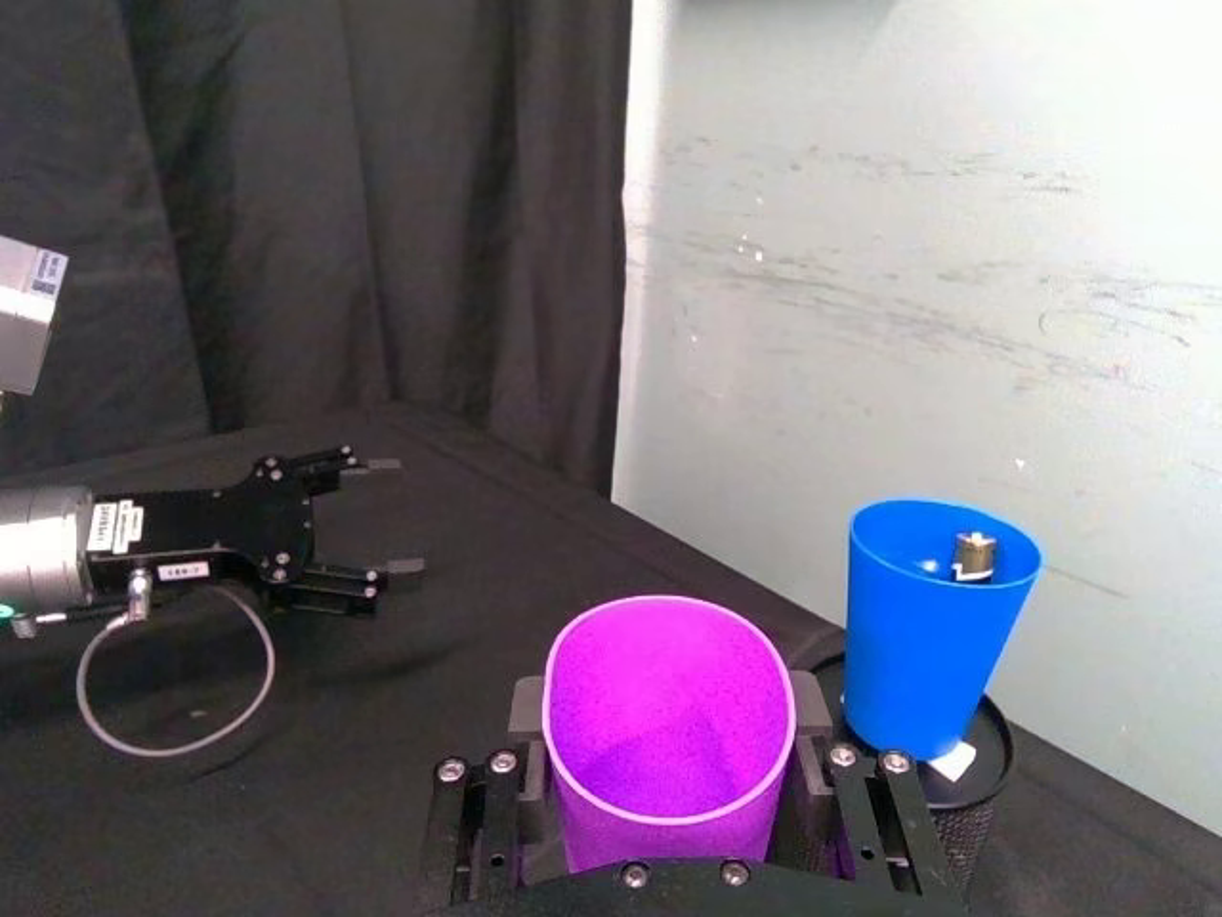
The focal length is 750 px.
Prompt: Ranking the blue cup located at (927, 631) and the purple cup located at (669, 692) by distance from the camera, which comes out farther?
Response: blue cup

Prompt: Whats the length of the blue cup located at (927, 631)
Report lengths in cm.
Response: 9.2

